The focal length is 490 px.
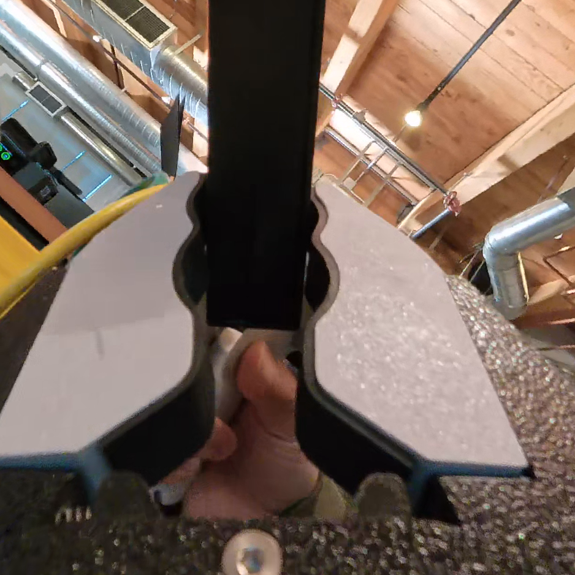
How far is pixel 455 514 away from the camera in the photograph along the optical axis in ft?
0.205

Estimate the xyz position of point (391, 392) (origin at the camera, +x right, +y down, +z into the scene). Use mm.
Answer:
(14, 14, 74)

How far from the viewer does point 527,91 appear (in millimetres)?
2994

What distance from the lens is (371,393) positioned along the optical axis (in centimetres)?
7.4

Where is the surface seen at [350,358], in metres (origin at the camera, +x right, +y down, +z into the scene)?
(0.009, 0.010, 0.078)

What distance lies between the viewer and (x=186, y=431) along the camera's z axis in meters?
0.074

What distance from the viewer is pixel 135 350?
7.7 centimetres

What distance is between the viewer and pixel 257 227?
116 mm

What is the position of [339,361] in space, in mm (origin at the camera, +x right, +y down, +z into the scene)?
(7, 11, 78)

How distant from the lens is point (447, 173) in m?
4.030

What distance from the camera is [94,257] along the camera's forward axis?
9.4 centimetres

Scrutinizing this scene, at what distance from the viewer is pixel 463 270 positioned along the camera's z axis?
454.9cm

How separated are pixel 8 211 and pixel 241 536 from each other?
802 millimetres
